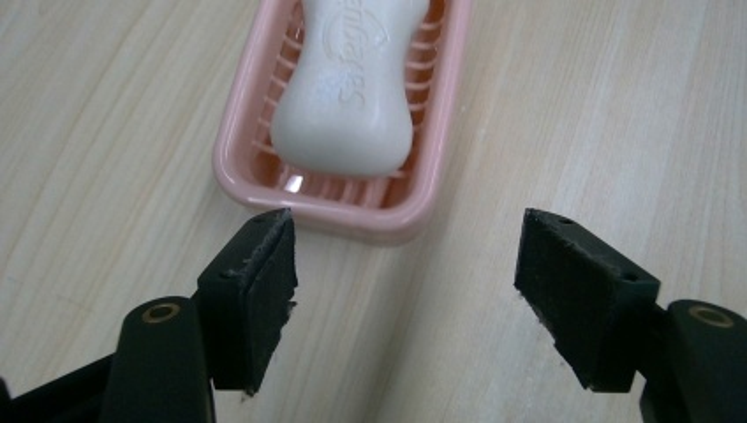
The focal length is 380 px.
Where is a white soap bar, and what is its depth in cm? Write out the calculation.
Position in the image: (340, 131)
Edge pixels: (293, 76), (403, 90)
Apparent size = √((403 − 293)² + (90 − 76)²) = 111 px
True size ≈ 3.8 cm
Depth = focal length × true size / apparent size = 380 × 3.8 / 111 = 13.0 cm
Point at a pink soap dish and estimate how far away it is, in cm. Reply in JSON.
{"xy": [388, 210], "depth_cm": 13.4}
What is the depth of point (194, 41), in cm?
18.9
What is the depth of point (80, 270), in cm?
16.8
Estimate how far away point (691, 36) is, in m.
0.176
